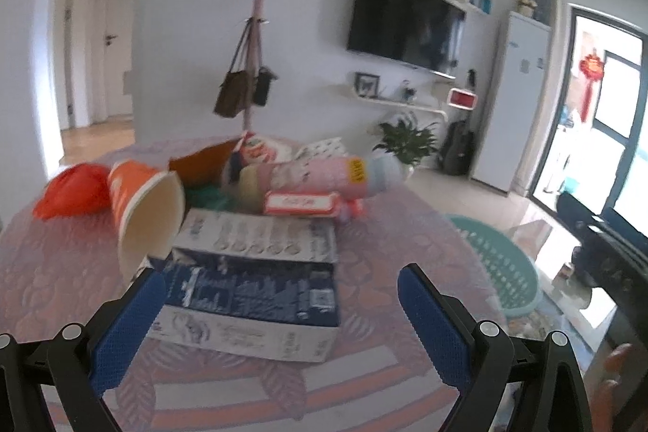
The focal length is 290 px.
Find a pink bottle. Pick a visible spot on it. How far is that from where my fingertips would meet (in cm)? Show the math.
Where the fingertips would meet: at (282, 264), depth ≈ 13.1 cm
Pink bottle: at (354, 177), depth ≈ 28.3 cm
Forward = object depth - fingertip depth = 28.3 - 13.1 = 15.2 cm
Right of the fingertips ≈ 7.2 cm
Down from the fingertips ≈ -4.6 cm
Straight-line distance = √(forward² + right² + down²) = √(15.2² + 7.2² + (-4.6)²) = 17.4 cm
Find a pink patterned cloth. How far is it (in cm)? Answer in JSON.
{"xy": [213, 420], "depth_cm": 13.0}
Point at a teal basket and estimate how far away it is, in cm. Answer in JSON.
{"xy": [511, 271], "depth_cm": 42.7}
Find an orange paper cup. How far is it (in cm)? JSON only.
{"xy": [147, 199], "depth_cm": 20.5}
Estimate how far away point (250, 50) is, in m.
1.403
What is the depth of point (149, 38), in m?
1.394
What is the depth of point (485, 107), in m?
2.240
